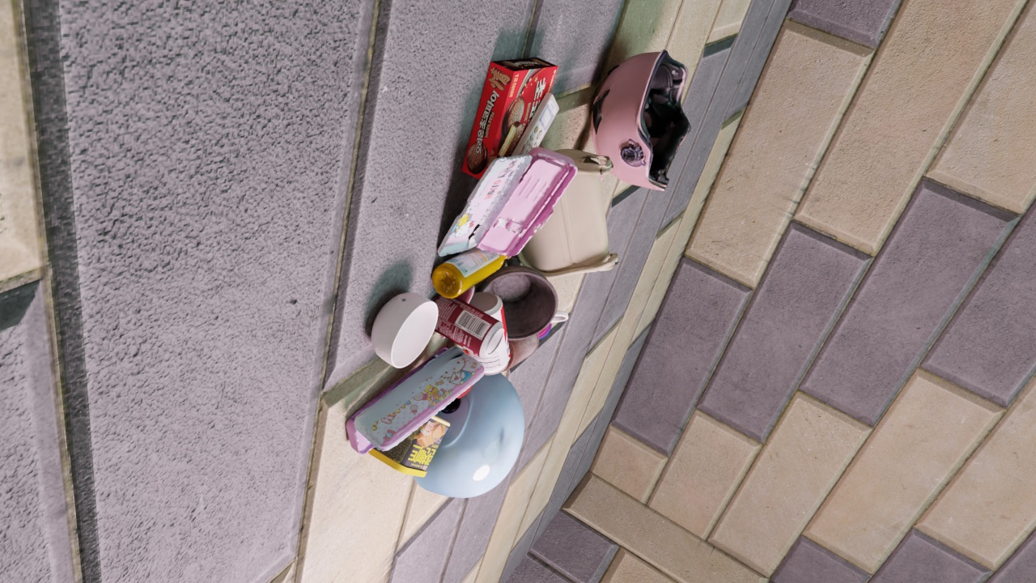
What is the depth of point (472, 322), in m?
1.107
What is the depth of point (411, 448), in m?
1.201
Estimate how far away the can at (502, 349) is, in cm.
124.6
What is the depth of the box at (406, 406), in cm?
112.2
